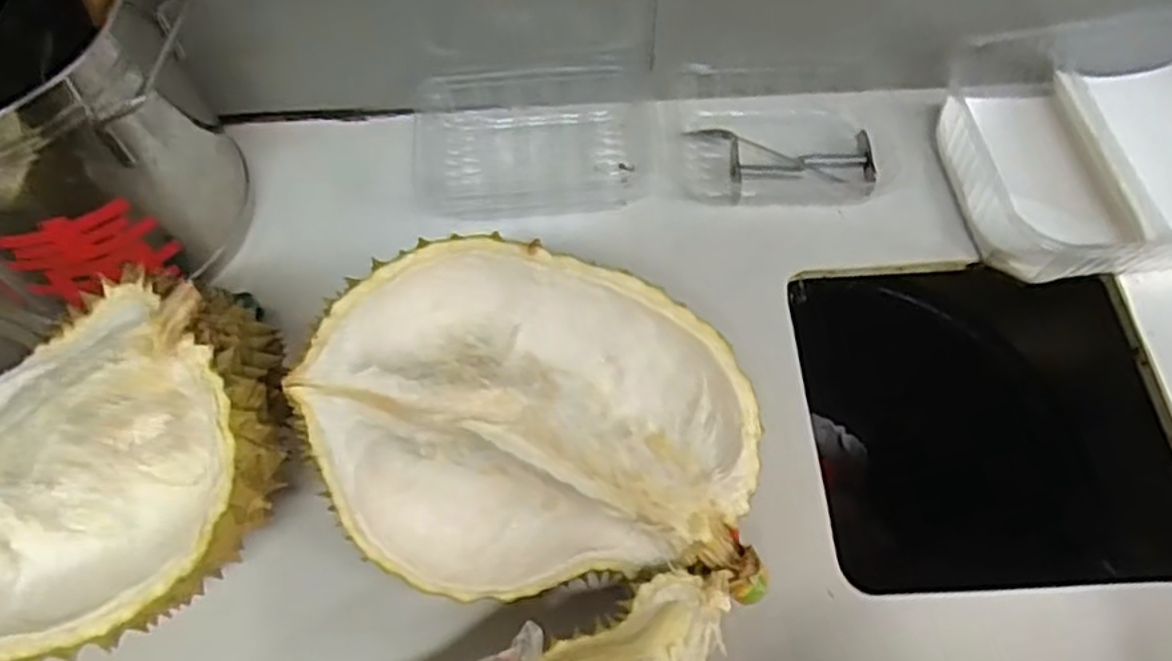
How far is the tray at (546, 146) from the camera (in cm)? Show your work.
Edge pixels: (412, 152), (650, 136)
Actual size ≈ 18.9 cm
Apparent size = √((650 - 412)² + (152 - 136)²) = 239 px
Focal length ≈ 790 px
Distance from the camera = focal length × actual size / apparent size = 790 × 18.9 / 239 = 62.5 cm
